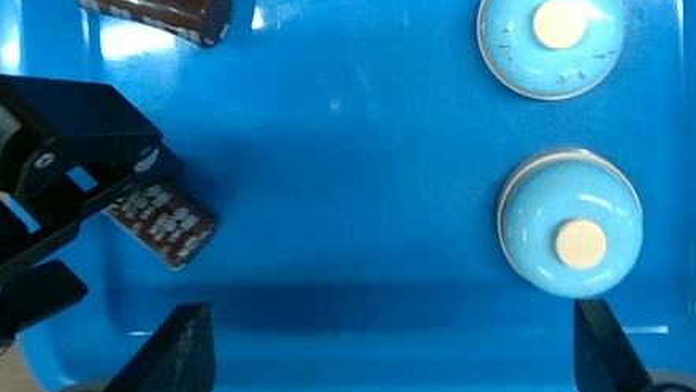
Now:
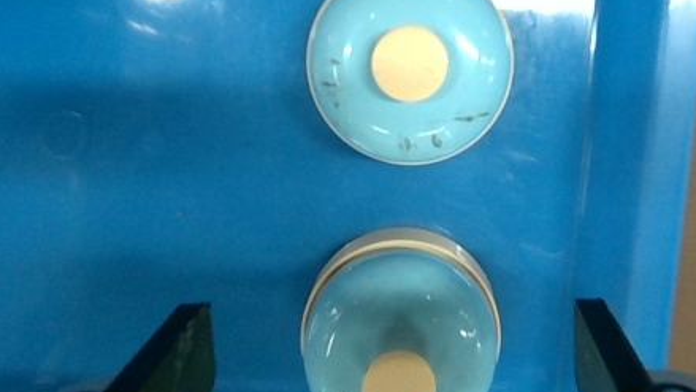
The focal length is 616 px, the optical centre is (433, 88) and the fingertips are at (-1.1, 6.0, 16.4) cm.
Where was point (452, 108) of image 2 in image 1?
[590, 50]
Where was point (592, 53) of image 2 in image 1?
[680, 3]
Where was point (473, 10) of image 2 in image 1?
out of view
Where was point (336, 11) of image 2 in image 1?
out of view
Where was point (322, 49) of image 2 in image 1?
[495, 24]
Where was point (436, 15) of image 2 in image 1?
out of view
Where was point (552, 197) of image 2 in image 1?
[664, 113]
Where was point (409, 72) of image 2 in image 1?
[560, 28]
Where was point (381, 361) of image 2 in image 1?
[566, 227]
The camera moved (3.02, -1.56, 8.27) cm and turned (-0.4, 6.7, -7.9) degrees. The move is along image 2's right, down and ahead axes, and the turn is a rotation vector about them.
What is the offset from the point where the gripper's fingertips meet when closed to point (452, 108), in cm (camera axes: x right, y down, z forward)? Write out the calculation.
Match in image 1: (590, 50)
Lens distortion: small
Corrected for the turn = (590, 50) rotated by (0.4, -6.7, 7.9) degrees = (519, 63)
Disparity in x = 519 − 452 = 67 px
Pixels from centre = 519 − 433 = 86 px
Depth = (focal length × move right − pixels from centre × move ahead) / disparity = (616 × 3.02 − 86 × 8.27) / 67 = (1860.32 − 711.22) / 67 = 1149.1 / 67 = 17.2 cm
Right of the camera = (x − centre x) × depth / focal length = (452 − 433) × 17.2 / 616 = 0.5 cm
Down from the camera = (y − centre y) × depth / focal length = (108 − 88) × 17.2 / 616 = 0.6 cm
Offset = (right, down, depth) − fingertips = (0.5, 0.6, 17.2) − (-1.1, 6.0, 16.4) = (1.6, -5.4, 0.8) cm
Between the fingers? no
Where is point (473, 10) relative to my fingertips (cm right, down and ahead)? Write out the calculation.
Match in image 1: out of view, so can't triangulate
Depth ≈ 17.2 cm
Right of the camera = (x − centre x) × depth / focal length = (473 − 433) × 17.2 / 616 = 1.1 cm
Down from the camera = (y − centre y) × depth / focal length = (10 − 88) × 17.2 / 616 = -2.2 cm
Offset = (right, down, depth) − fingertips = (1.1, -2.2, 17.2) − (-1.1, 6.0, 16.4) = (2.2, -8.2, 0.8) cm
Between the fingers? no
